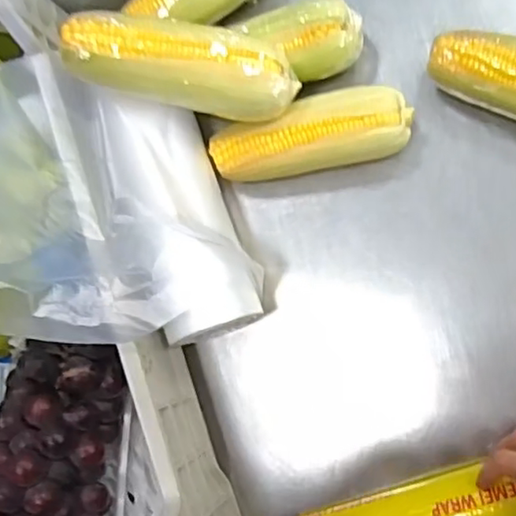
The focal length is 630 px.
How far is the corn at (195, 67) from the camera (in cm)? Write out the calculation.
Edges: (59, 32), (298, 93)
Physical size: about 19.7 cm
Size in pixels = sqrt((298 - 59)^2 + (93 - 32)^2) = 247 px
Distance from the camera = focal length * physical size / size in pixels = 630 * 19.7 / 247 = 50.2 cm
